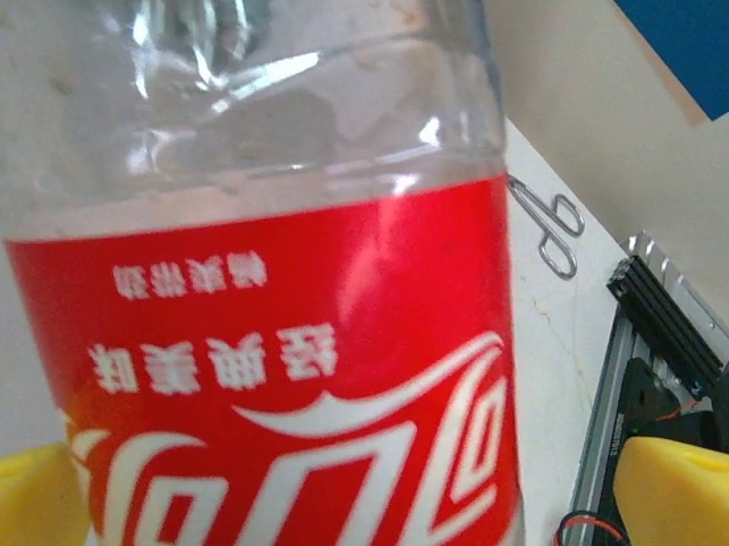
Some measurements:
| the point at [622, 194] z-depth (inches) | 24.7 |
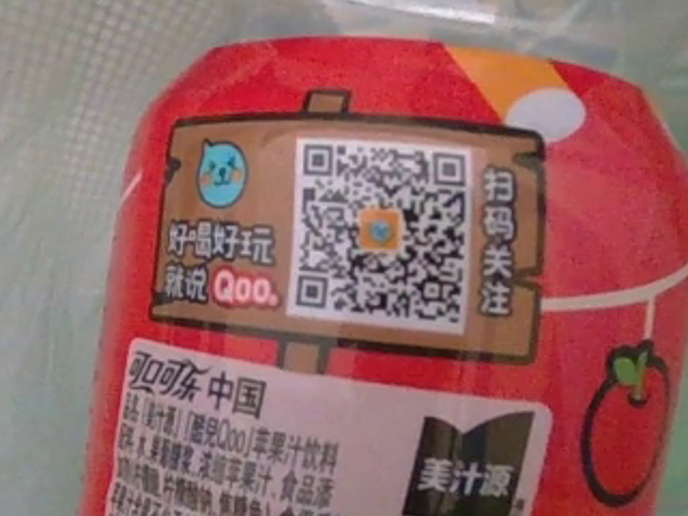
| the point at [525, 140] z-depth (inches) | 2.8 |
